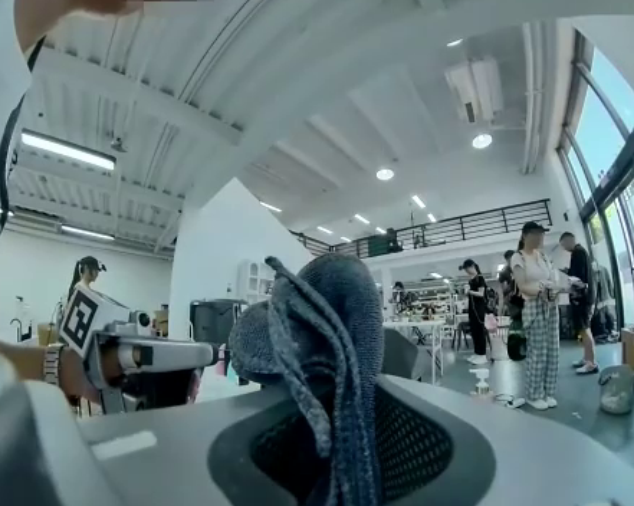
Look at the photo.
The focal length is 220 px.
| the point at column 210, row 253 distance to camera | 11.8ft |
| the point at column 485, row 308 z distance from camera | 8.8ft |
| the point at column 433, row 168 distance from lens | 21.4ft |
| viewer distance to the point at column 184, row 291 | 9.9ft |
